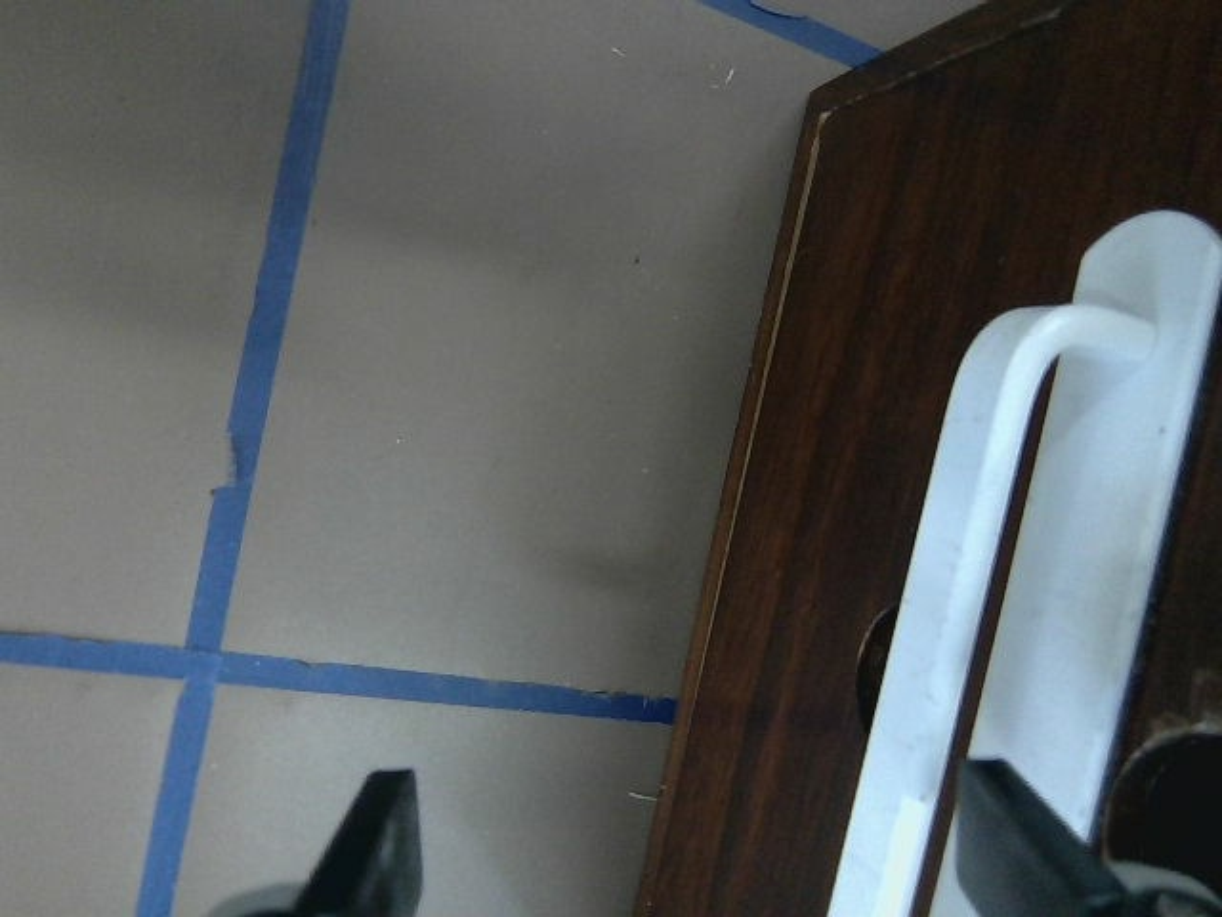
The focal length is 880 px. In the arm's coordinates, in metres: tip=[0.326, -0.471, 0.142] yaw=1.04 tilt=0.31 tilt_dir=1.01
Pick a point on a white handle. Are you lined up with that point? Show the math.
White handle: at (1131, 339)
Where the gripper would land: (520, 594)
Offset right in the image ~ 0.075 m
Offset up in the image ~ 0.079 m
Image right, in the arm's axes = (cos(yaw), sin(yaw)) = (cos(1.04), sin(1.04)) = (0.506, 0.862)
Image up, in the arm's axes = (-sin(yaw), cos(yaw)) = (-0.862, 0.506)
Move = offset right * image right + offset up * image up = 0.075 * (0.506, 0.862) + 0.079 * (-0.862, 0.506) = (-0.030, 0.105) m
New position = tip + move = (0.326, -0.471) + (-0.030, 0.105) = (0.296, -0.366) m
Length of the move = sqrt((-0.030)**2 + 0.105**2) = 0.109 m
Lined up (within 0.02 m)? 0.109 >= 0.02, so no
